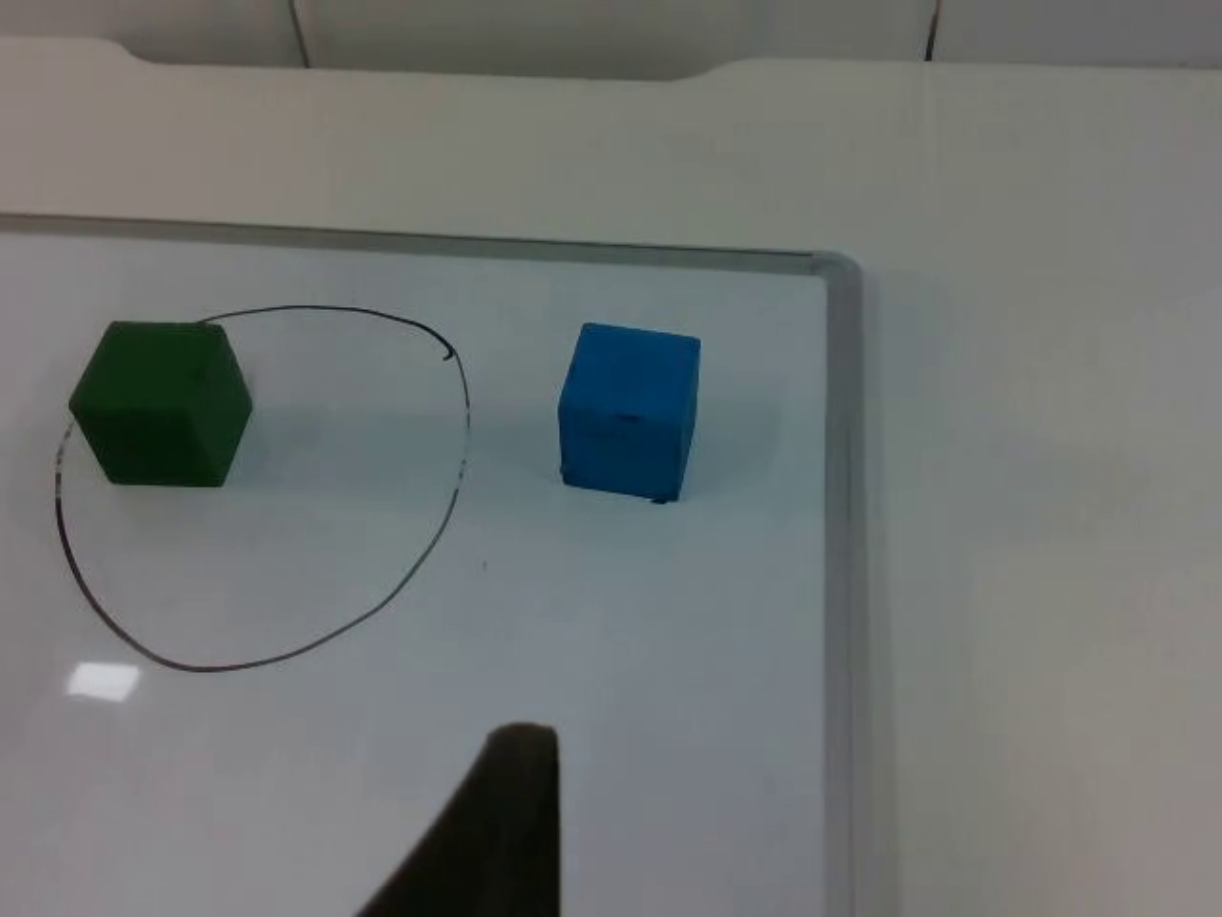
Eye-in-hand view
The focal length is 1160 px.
Question: Jaw opening for the green cube at 161,402? A rough figure will do.
Answer: Roughly 3 inches

